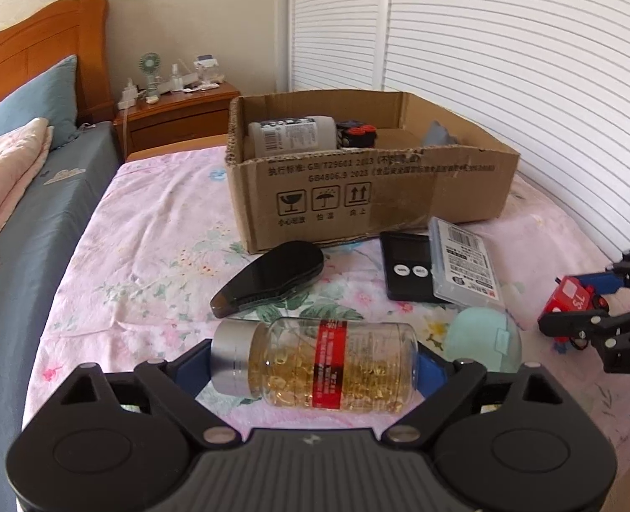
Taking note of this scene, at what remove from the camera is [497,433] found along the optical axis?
0.170 feet

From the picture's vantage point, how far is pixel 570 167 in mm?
375

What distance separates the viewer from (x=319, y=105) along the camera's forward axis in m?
0.396

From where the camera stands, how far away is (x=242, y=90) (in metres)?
1.340

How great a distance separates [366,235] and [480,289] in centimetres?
9.8

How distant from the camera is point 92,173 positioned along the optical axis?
0.633 meters

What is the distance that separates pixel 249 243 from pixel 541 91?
0.536 metres

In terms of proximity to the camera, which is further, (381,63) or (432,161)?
(381,63)

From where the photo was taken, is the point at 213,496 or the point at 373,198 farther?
the point at 373,198

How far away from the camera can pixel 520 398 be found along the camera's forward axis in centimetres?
6.4

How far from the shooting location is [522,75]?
39.1cm

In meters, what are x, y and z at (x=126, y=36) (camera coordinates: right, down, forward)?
(-0.798, -0.954, 0.903)

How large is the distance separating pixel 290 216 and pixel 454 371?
153mm

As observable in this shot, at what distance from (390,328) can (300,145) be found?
0.224 m

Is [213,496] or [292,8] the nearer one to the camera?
[213,496]

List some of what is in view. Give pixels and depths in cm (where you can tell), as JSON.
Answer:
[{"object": "red-and-black toy", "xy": [357, 136], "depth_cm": 33.2}, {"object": "clear plastic case", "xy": [464, 260]}, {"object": "nightstand", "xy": [177, 113], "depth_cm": 93.6}, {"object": "mint round case", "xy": [483, 340], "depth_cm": 15.3}, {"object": "white bottle", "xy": [290, 136], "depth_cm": 29.2}, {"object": "open cardboard box", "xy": [357, 197], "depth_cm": 22.1}]

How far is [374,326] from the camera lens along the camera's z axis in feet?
0.434

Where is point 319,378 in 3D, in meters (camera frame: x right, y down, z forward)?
(0.002, 0.048, 0.116)
